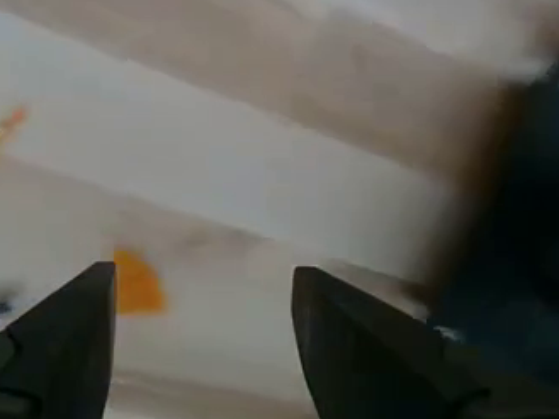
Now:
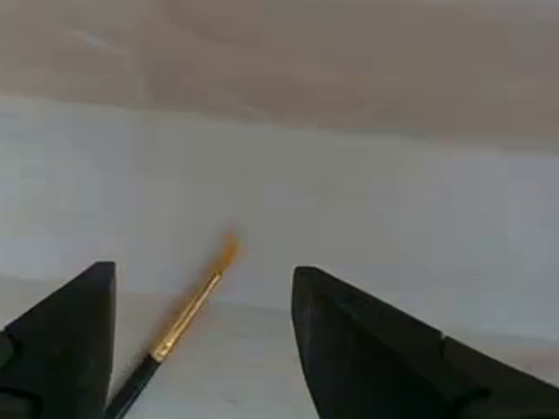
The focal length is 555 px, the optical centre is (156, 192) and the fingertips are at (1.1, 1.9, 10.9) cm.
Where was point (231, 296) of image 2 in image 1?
[11, 150]
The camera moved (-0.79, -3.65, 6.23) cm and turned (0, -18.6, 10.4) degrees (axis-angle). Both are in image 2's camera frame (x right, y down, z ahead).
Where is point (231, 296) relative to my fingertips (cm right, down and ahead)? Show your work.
Match in image 1: (11, 150)
Lens distortion: small
Without the rotation = (11, 150) rotated by (0, 18.6, -10.4) degrees = (188, 161)
Parallax in y = 161 - 296 = -135 px
Pixels from centre = 161 - 192 = -31 px
Depth = (focal length × move down - pixels from centre × move ahead) / parallax = (555 × (-3.65) - (-31) × 6.23) / (-135) = (-2025.75 - (-193.13)) / (-135) = -1832.62 / (-135) = 13.6 cm
Right of the camera = (x - centre x) × depth / focal length = (231 - 156) × 13.6 / 555 = 1.8 cm
Down from the camera = (y - centre y) × depth / focal length = (296 - 192) × 13.6 / 555 = 2.5 cm
From the fingertips = (right, down, depth) - fingertips = (1.8, 2.5, 13.6) - (1.1, 1.9, 10.9) = (0.7, 0.6, 2.7) cm
Between the fingers? no
